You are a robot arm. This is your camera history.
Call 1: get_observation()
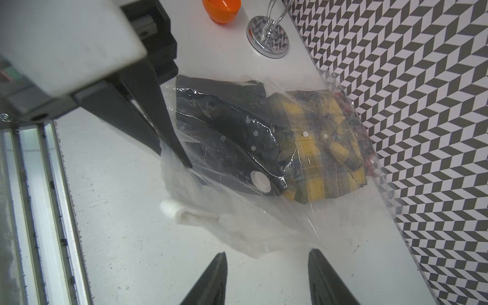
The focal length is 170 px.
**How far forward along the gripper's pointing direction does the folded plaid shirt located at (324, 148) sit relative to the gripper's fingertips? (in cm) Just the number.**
31.6

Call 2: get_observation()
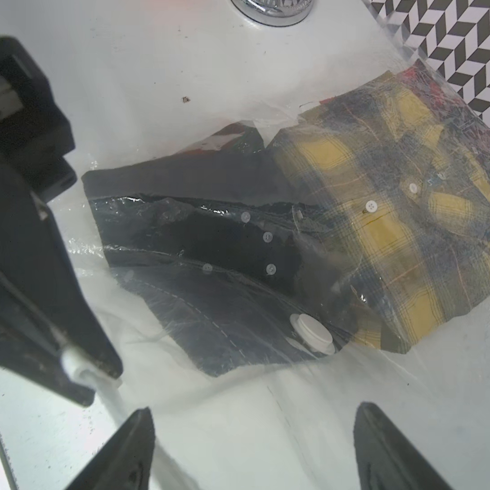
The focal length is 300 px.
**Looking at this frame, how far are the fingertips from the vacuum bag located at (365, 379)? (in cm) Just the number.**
33.5

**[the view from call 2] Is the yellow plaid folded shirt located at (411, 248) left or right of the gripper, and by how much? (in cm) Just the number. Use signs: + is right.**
+20.9

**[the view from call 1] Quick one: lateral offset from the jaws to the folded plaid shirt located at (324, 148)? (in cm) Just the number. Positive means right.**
+18.2

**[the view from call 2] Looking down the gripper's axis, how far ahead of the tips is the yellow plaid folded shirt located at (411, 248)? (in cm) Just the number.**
23.7

